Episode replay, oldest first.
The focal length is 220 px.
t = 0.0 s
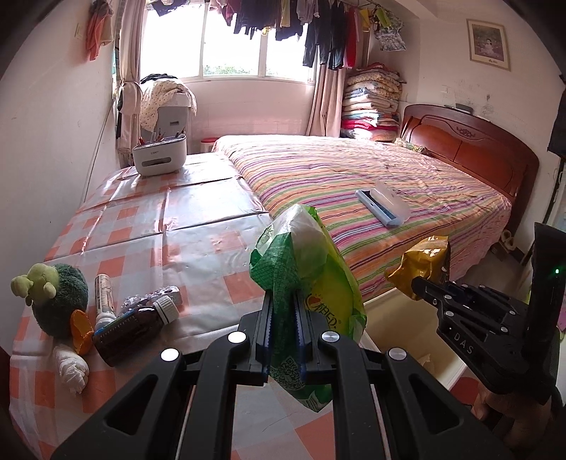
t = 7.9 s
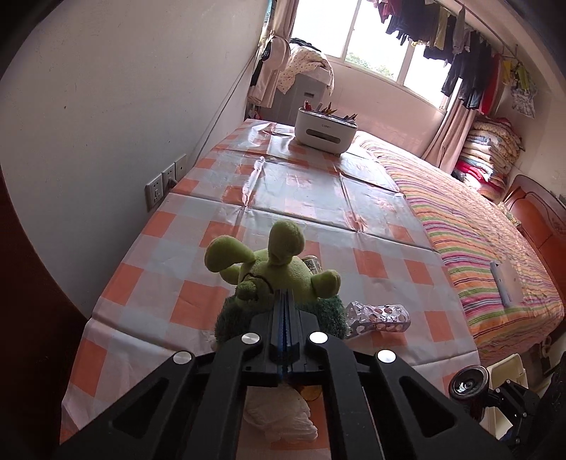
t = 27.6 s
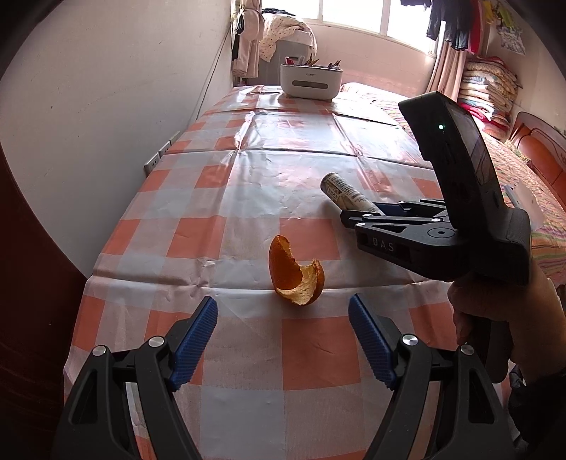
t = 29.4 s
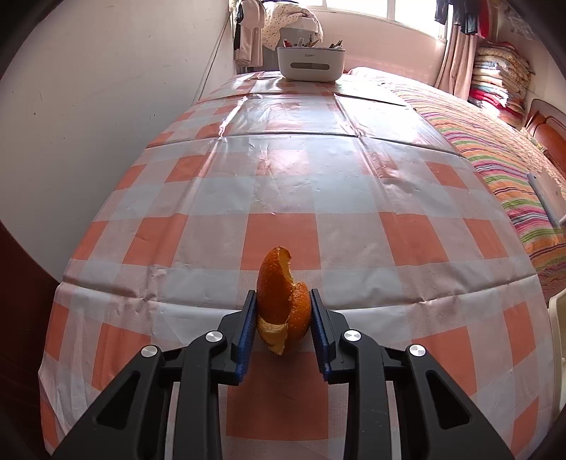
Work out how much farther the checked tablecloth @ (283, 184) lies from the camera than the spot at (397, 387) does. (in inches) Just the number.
5.8
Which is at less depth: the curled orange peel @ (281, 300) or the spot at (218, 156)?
curled orange peel @ (281, 300)
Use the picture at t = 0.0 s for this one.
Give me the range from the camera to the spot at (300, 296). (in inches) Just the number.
4.2
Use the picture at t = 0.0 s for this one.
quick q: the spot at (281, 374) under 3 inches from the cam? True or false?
False.
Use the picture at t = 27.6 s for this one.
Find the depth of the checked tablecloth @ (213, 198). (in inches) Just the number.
9.8
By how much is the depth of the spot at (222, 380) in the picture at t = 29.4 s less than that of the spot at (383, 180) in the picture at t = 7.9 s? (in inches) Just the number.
22.1
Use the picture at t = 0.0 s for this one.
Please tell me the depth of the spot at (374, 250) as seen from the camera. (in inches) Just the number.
14.8
